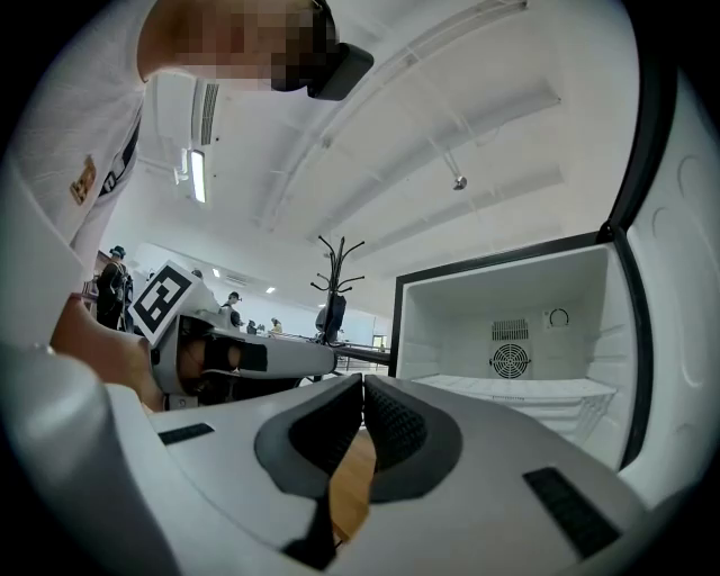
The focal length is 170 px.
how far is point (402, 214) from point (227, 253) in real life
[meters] 5.834 meters
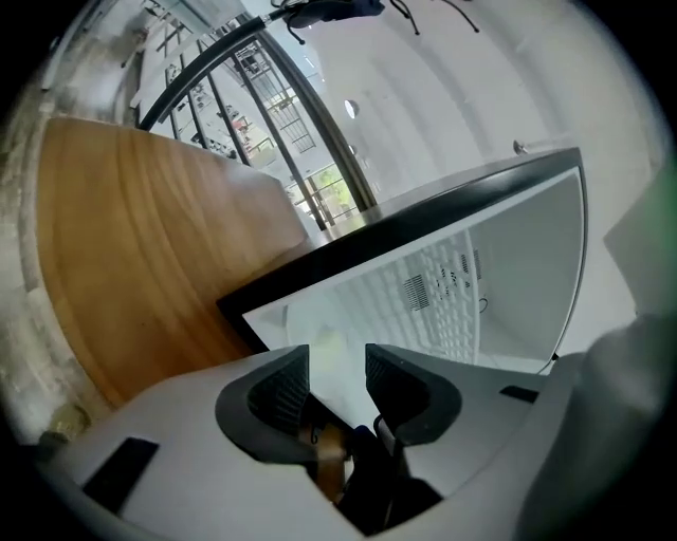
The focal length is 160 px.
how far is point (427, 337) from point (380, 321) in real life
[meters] 0.130 meters
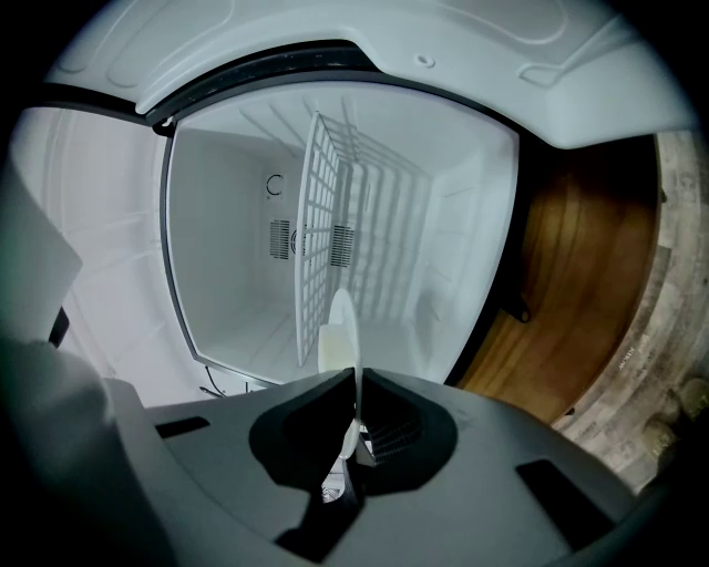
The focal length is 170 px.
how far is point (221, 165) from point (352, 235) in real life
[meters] 0.294 meters
